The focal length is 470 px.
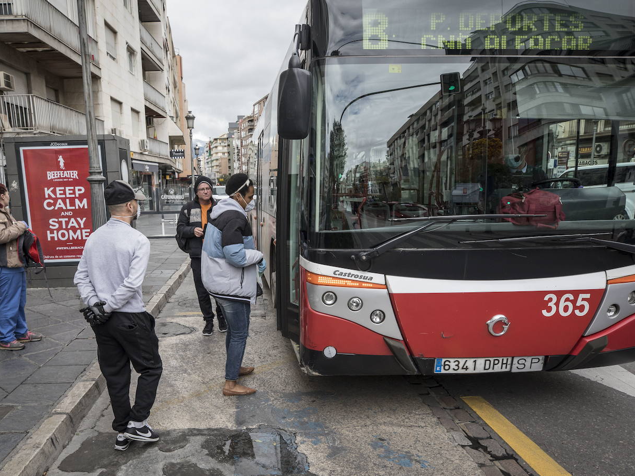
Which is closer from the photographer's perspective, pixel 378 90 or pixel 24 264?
pixel 378 90

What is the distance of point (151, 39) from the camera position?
102ft

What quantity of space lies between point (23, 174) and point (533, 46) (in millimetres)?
7623

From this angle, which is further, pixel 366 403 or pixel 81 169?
pixel 81 169

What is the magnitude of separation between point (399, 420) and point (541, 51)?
113 inches

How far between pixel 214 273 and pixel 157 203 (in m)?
24.5

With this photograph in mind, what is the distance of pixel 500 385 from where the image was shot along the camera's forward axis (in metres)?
4.15

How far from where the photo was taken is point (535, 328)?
335cm

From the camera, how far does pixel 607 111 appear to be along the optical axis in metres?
3.40

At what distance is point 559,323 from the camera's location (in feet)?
11.0

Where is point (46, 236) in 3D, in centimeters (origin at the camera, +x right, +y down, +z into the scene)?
(-446, -3, 788)

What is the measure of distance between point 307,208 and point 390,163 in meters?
0.68

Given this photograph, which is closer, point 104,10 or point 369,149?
point 369,149

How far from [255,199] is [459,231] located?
7889 millimetres

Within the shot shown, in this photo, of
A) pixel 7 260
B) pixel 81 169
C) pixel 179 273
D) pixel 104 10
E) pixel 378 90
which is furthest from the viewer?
pixel 104 10

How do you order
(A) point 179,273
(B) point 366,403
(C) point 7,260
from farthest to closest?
(A) point 179,273 → (C) point 7,260 → (B) point 366,403

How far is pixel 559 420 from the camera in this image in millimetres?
3499

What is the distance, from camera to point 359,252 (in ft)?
10.6

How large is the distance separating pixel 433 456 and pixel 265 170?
5.47 m

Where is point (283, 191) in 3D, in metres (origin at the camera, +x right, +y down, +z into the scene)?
(-0.33, -0.45, 4.58)

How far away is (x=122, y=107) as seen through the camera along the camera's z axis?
24427mm

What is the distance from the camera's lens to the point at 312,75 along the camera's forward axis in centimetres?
331

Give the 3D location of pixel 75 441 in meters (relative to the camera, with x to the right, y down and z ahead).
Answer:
(-1.69, 1.42, 3.33)
